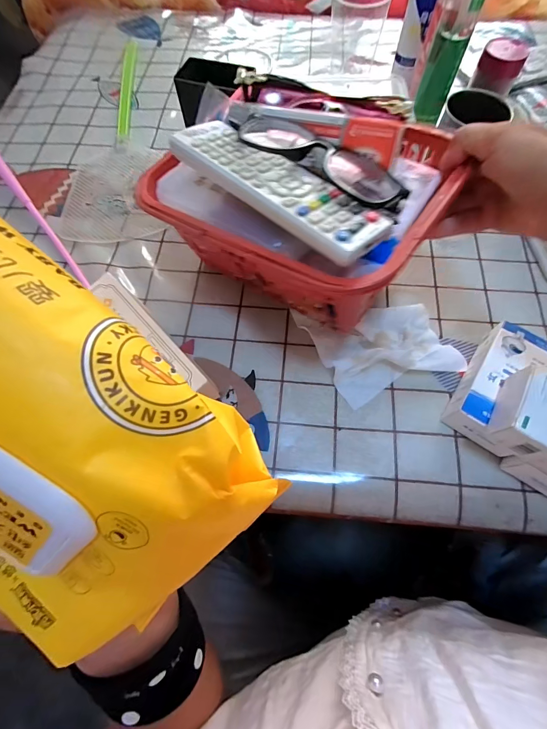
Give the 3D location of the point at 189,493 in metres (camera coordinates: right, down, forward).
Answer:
(-0.021, 0.033, 0.086)

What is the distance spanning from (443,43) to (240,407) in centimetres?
46.2

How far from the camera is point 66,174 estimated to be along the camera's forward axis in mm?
439

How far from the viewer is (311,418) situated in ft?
1.001

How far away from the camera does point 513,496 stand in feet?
0.902

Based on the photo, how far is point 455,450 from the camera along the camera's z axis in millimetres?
286

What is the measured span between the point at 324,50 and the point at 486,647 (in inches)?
29.55

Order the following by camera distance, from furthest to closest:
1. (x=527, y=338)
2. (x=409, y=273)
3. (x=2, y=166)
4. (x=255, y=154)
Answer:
(x=2, y=166) → (x=409, y=273) → (x=527, y=338) → (x=255, y=154)

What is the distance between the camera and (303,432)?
301mm

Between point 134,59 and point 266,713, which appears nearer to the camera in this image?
point 266,713

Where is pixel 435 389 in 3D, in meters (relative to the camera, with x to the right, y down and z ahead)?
(0.148, 0.023, 0.309)

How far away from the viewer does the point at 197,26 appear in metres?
0.574

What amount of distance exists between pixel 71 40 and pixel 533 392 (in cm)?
82.6

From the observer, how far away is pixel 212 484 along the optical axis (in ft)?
0.288

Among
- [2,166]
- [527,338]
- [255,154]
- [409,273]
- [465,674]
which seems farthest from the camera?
[2,166]

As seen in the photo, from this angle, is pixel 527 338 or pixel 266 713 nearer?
pixel 266 713

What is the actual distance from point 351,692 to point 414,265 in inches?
14.32

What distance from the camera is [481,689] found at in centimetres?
17.7

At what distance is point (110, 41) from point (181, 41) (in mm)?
121

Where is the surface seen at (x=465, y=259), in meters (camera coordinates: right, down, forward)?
(0.212, -0.115, 0.373)

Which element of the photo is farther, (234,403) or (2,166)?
(2,166)

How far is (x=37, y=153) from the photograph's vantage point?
0.460 meters

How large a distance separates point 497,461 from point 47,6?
1.401 meters
